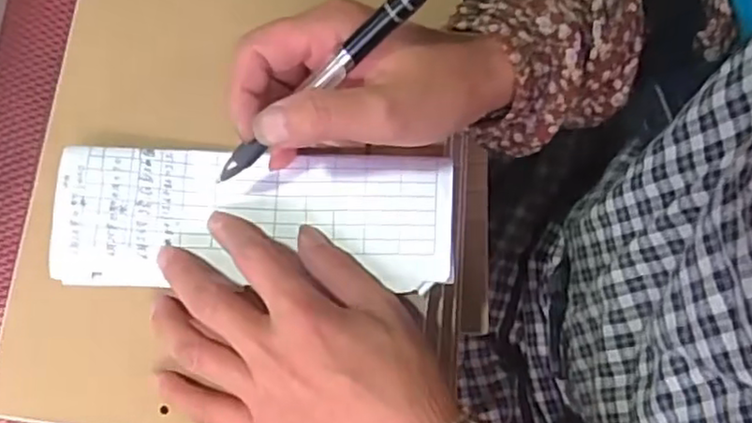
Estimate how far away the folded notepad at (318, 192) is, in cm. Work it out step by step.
Edge pixels: (53, 214), (451, 225)
Real span ≈ 21.2 cm
Span in pixels = sqrt((451 - 53)^2 + (225 - 214)^2) = 398 px
Focal length ≈ 670 px
Depth = focal length * real span / span in pixels = 670 * 21.2 / 398 = 35.7 cm
